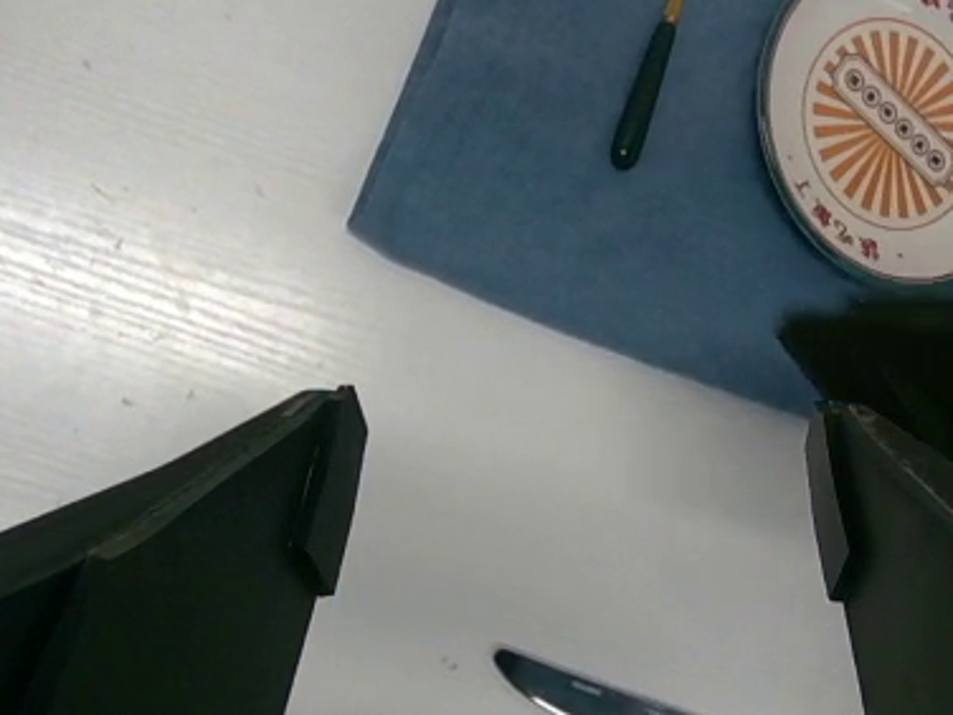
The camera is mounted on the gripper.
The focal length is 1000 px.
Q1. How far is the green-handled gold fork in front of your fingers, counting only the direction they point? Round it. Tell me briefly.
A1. 37 cm ahead.

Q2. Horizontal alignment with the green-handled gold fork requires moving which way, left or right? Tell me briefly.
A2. The answer is right.

